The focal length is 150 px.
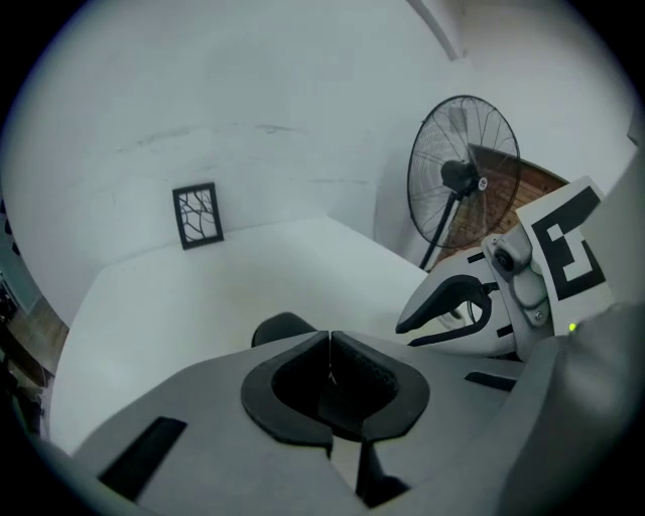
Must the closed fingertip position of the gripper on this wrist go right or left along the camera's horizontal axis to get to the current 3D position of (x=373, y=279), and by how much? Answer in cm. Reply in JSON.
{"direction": "right", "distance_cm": 8.9}

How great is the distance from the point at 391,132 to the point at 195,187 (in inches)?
31.68

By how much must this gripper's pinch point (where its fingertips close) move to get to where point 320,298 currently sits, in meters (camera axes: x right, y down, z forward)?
(-0.015, 0.015, 0.136)

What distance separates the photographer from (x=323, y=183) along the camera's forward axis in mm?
511

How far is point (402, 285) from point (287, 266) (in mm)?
240

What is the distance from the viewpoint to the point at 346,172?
541 mm

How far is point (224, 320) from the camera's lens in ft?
0.611

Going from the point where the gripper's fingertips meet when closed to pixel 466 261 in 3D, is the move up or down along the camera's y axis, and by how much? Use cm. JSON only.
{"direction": "up", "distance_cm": 5.0}

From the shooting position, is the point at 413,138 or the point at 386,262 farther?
the point at 413,138

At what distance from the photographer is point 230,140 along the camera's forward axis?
0.964ft

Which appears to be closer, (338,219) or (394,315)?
(394,315)

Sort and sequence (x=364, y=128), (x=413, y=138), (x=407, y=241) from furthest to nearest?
1. (x=407, y=241)
2. (x=413, y=138)
3. (x=364, y=128)

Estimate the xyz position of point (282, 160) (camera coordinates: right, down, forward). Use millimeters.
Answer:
(-126, -287, 398)

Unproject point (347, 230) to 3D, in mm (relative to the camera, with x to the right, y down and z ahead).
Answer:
(73, -91, 498)

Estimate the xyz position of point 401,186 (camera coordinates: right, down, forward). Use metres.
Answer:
(0.441, -0.410, 0.782)

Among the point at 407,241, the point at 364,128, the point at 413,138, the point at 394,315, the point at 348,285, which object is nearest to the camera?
the point at 394,315

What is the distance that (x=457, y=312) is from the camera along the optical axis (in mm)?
229

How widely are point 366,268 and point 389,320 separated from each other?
133 millimetres

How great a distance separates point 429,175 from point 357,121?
1.400ft

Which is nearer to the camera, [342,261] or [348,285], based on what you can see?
[348,285]

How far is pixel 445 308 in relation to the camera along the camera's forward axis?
0.133 m

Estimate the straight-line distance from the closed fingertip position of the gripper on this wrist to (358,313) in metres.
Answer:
0.129

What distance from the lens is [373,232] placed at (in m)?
0.817

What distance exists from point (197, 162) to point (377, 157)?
66.7cm

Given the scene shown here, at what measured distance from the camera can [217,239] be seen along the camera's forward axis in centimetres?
34.9

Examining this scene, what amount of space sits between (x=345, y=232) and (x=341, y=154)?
0.968ft

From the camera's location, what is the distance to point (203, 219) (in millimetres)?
322
